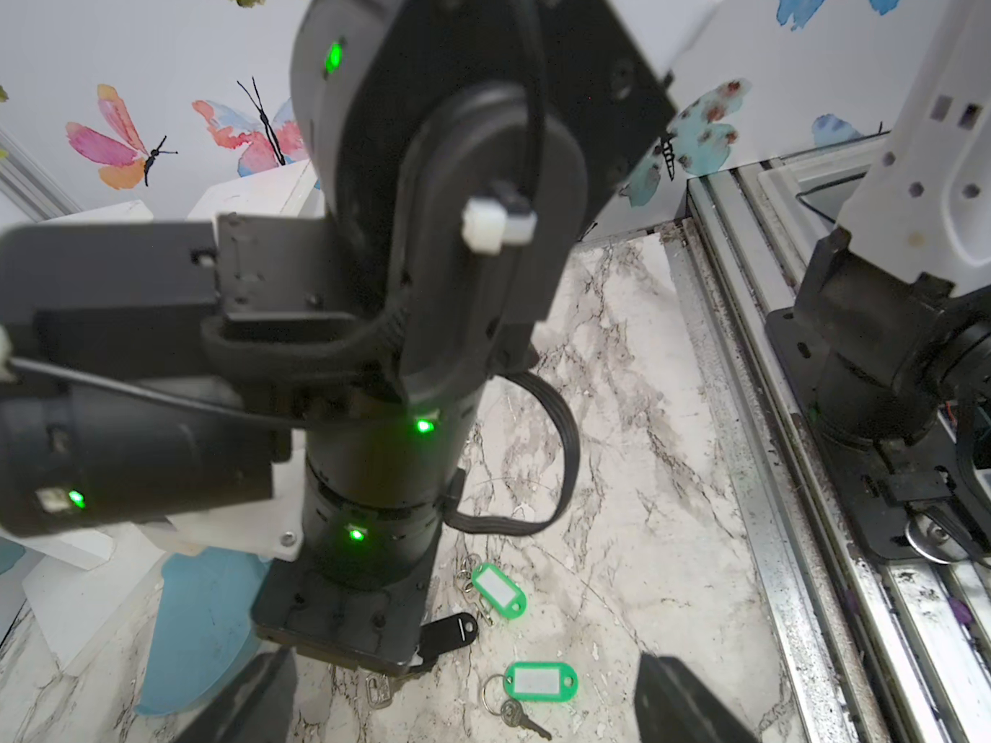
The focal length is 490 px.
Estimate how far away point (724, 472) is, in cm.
36.2
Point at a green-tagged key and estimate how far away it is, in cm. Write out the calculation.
Position in the image: (539, 682)
Edge pixels: (503, 681), (578, 683)
Apparent span = sqrt((578 - 503)**2 + (683 - 681)**2) = 75 px
Actual span ~ 4.8 cm
Depth = focal length * actual span / apparent span = 490 * 4.8 / 75 = 31.4 cm
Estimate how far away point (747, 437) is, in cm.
37.2
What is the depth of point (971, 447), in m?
0.302
